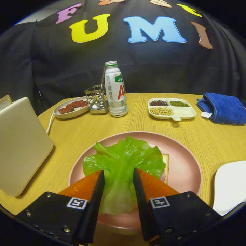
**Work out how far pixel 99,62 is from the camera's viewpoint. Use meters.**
0.612 m

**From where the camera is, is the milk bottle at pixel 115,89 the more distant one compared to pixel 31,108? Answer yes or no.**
yes

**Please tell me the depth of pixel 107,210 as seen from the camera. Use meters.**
0.091 m

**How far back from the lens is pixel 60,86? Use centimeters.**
73.5 cm

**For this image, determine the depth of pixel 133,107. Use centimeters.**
44.2 cm

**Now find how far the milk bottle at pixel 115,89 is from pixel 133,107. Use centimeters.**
14.2 cm

